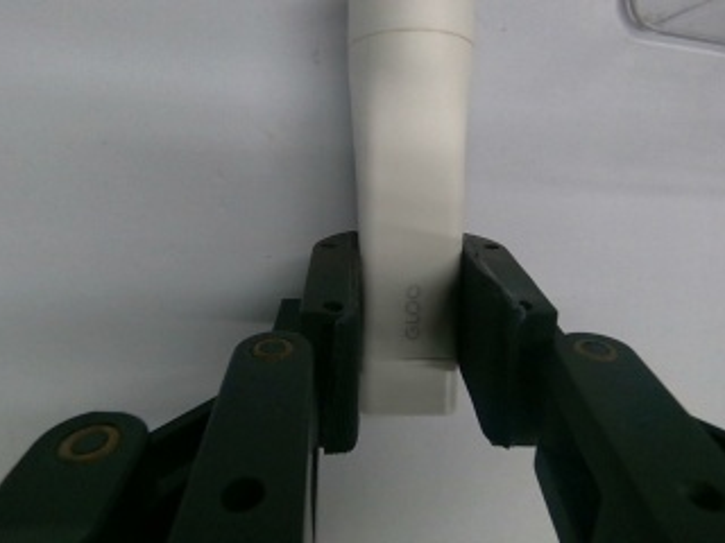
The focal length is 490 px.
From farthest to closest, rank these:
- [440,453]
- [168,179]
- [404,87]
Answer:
1. [440,453]
2. [168,179]
3. [404,87]

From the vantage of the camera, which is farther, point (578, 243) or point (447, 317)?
point (578, 243)

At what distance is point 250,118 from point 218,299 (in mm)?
40

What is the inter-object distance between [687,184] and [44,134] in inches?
6.42

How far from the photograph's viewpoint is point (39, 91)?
9.5cm

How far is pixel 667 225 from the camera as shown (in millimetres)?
140

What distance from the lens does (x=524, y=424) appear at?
0.237 feet

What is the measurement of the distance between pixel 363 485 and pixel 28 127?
107 mm

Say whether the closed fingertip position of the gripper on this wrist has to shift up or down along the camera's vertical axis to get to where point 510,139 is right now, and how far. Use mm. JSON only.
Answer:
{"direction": "up", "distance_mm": 36}

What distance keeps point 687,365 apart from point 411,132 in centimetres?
12.5

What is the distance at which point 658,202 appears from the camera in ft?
0.454

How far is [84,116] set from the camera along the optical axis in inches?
3.82

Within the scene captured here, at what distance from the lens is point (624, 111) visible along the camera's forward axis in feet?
0.434

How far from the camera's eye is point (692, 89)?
5.42 inches

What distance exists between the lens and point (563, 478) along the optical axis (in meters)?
0.064

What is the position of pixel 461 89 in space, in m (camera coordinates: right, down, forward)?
(0.017, -0.031, 0.082)

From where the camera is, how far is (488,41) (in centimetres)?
11.9

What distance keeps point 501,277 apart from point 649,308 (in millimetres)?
89

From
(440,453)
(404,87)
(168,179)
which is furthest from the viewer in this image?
(440,453)

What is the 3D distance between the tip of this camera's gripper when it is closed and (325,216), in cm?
2.5

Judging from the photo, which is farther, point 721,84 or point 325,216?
point 721,84

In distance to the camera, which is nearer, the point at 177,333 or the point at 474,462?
the point at 177,333

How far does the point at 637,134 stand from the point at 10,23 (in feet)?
0.486

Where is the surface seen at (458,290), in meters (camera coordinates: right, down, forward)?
(0.017, 0.003, 0.087)

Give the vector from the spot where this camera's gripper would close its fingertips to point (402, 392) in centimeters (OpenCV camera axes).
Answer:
(-0.4, 2.1, -1.6)

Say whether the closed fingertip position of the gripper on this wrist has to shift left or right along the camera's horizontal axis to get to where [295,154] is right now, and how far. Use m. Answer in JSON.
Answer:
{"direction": "left", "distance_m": 0.027}

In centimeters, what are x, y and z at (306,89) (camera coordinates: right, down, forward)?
(-1.2, -4.0, 10.8)
